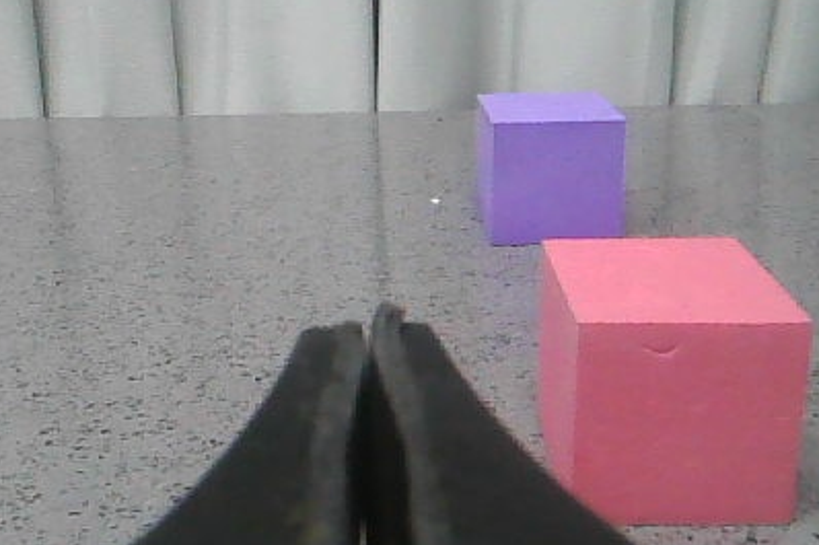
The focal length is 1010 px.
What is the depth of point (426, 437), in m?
0.089
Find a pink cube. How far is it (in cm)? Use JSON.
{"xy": [675, 346], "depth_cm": 26.1}
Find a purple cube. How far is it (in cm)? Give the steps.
Location: (548, 147)
Endpoints: (480, 168), (622, 168)
Apparent span = 622 − 480 = 142 px
Physical span ≈ 6.5 cm
Depth = focal length × physical span ÷ apparent span = 1010 × 6.5 ÷ 142 = 46.2 cm
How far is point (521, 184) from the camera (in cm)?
46.5
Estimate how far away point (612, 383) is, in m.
0.265
